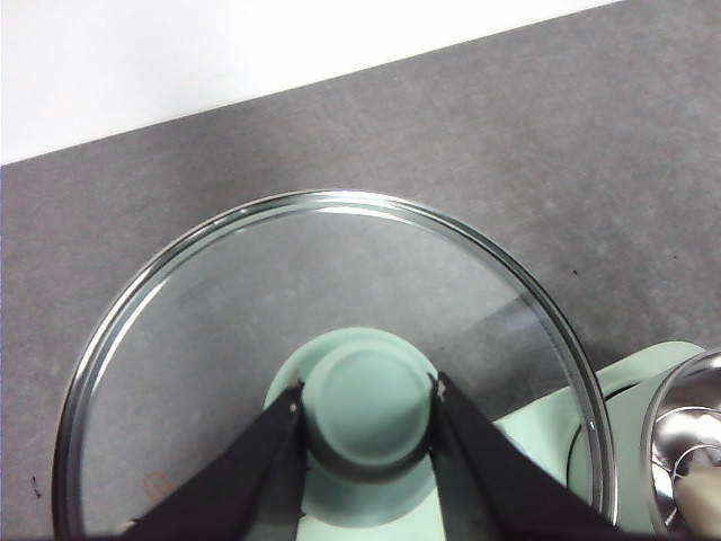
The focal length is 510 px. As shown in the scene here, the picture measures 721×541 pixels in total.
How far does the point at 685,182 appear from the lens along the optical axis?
52.1 cm

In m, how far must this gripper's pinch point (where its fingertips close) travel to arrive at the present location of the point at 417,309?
0.31

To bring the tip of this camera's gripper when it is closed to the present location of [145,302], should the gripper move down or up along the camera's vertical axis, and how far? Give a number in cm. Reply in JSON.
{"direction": "up", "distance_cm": 2.0}

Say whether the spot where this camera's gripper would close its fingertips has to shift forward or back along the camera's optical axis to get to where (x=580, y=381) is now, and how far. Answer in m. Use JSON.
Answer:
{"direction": "forward", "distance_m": 0.038}

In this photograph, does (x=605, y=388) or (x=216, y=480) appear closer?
(x=216, y=480)

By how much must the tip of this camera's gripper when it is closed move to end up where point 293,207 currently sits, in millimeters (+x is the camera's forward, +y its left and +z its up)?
(46, 26, 51)

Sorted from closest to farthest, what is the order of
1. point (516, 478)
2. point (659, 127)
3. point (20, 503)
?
point (516, 478)
point (20, 503)
point (659, 127)

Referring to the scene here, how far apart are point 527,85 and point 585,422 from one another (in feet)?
1.59

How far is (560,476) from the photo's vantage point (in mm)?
337

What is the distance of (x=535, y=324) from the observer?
170 millimetres

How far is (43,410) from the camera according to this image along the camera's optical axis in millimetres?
369

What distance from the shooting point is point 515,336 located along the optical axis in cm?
40.8

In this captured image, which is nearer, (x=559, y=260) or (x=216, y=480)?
(x=216, y=480)

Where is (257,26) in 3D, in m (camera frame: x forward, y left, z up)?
(0.442, 0.096, 0.210)

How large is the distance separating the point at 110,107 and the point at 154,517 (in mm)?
460

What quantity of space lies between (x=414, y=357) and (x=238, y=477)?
0.05 m

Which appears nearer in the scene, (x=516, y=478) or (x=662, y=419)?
(x=516, y=478)

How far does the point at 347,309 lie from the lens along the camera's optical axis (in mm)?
409

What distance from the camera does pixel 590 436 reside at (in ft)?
0.51

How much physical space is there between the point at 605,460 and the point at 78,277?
0.40 meters

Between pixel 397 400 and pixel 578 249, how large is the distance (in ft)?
1.36

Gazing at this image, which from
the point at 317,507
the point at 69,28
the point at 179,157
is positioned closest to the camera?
the point at 317,507

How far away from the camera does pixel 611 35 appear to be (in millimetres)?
606

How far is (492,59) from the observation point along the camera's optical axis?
57.0 centimetres

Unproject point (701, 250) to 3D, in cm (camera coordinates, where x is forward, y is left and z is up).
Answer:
(48.8, -31.5, 1.9)

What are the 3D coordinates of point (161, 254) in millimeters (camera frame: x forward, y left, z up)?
(156, 63, 5)

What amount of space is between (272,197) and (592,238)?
395mm
